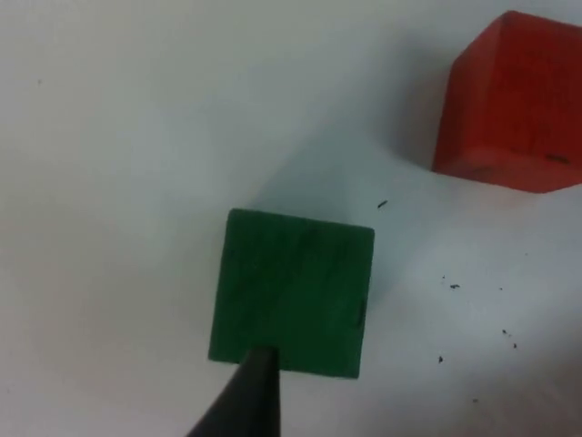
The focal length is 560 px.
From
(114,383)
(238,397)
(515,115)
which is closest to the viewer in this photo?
(238,397)

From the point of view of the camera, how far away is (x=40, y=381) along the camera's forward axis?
0.711 ft

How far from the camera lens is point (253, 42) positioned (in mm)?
236

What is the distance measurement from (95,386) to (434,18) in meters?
0.206

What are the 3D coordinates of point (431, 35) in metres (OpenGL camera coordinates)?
(0.059, 0.083, -0.241)

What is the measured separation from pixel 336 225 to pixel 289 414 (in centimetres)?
8.6

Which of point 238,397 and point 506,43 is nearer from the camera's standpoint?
point 238,397

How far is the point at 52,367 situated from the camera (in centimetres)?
21.7

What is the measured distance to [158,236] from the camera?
0.225 metres

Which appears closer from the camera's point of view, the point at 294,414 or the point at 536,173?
the point at 536,173

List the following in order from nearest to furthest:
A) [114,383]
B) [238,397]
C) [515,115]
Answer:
1. [238,397]
2. [515,115]
3. [114,383]

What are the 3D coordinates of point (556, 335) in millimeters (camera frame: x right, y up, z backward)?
(108, -44, -232)

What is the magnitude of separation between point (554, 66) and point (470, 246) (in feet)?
0.252

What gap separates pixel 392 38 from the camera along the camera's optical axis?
240mm

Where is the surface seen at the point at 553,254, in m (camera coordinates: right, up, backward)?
(0.108, -0.011, -0.235)

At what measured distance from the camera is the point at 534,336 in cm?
23.1

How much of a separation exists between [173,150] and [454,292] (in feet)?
0.425

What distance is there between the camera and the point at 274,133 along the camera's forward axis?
23.3cm

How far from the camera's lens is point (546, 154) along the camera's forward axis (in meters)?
0.188

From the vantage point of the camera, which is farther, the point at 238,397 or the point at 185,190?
the point at 185,190

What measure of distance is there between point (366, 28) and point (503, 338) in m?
0.142

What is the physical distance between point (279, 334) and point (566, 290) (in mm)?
131

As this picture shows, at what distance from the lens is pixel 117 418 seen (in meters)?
0.217
